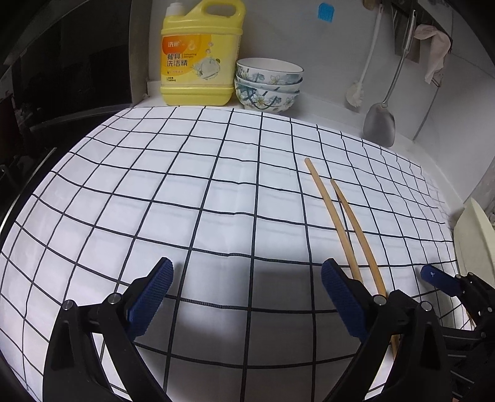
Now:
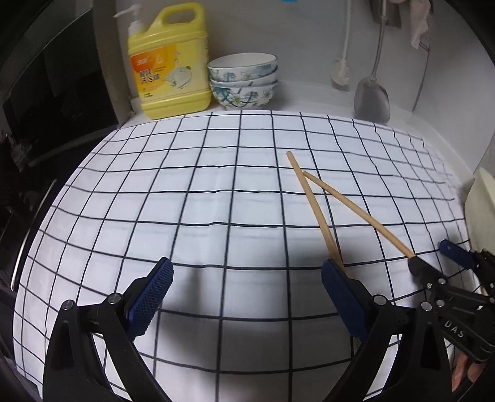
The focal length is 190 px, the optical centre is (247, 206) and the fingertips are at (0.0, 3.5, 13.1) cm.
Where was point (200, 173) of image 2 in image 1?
[223, 164]
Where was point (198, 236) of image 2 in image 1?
[222, 223]
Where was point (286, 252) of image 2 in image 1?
[308, 248]
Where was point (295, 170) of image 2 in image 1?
[313, 176]
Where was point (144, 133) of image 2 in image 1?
[161, 116]
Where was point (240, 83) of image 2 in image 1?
[267, 86]
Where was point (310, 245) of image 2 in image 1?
[329, 244]
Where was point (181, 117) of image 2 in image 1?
[201, 107]
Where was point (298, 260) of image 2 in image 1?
[319, 257]
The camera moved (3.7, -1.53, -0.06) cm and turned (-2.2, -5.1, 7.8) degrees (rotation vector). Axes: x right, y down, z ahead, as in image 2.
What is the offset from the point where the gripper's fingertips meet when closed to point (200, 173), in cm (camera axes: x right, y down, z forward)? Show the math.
In image 1: (223, 164)
Lens distortion: small
With the camera's turn undone = (223, 164) rotated by (2.2, 5.1, -7.8) degrees = (234, 159)
Disparity in x = 234 - 200 = 34 px
Pixels from centre = 234 - 247 = -13 px
Depth = (focal length * move right - pixels from centre * move ahead) / disparity = (190 * 3.7 - (-13) * (-0.06)) / 34 = (703 - 0.78) / 34 = 702.22 / 34 = 20.7 cm
Right of the camera: about -5.2 cm
Down from the camera: about -3.7 cm
Offset = (right, down, depth) - fingertips = (-5.2, -3.7, 20.7) - (0.0, 3.5, 13.1) = (-5.2, -7.2, 7.6) cm
Is that point where the fingertips would close? no
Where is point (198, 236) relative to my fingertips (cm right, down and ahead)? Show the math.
In image 1: (222, 223)
Lens distortion: small
With the camera's turn undone = (222, 223) rotated by (2.2, 5.1, -7.8) degrees = (241, 218)
Disparity in x = 241 - 198 = 43 px
Pixels from centre = 241 - 247 = -6 px
Depth = (focal length * move right - pixels from centre * move ahead) / disparity = (190 * 3.7 - (-6) * (-0.06)) / 43 = (703 - 0.36) / 43 = 702.64 / 43 = 16.3 cm
Right of the camera: about -4.4 cm
Down from the camera: about 2.6 cm
Offset = (right, down, depth) - fingertips = (-4.4, 2.6, 16.3) - (0.0, 3.5, 13.1) = (-4.4, -0.9, 3.2) cm
Is that point where the fingertips would close? no
